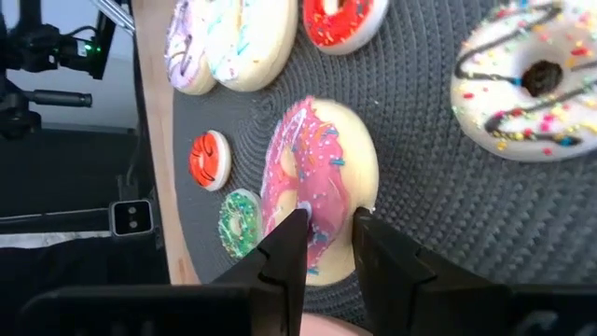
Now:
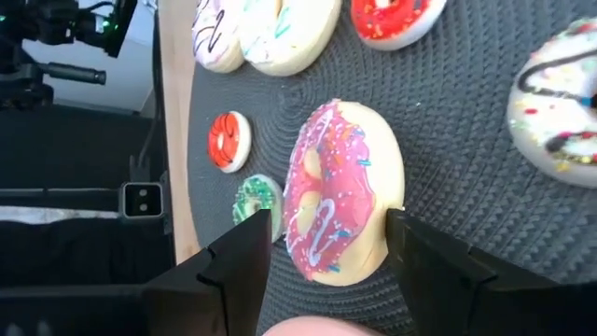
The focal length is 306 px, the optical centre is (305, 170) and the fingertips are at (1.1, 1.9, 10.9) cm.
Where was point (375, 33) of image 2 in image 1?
[326, 39]
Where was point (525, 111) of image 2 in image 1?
[463, 96]
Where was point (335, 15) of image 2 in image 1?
[292, 28]
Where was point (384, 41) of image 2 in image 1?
[337, 46]
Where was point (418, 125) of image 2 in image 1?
[379, 122]
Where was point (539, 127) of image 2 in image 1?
[477, 110]
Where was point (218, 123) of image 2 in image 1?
[197, 143]
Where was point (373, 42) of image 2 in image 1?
[327, 48]
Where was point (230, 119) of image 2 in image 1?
[209, 138]
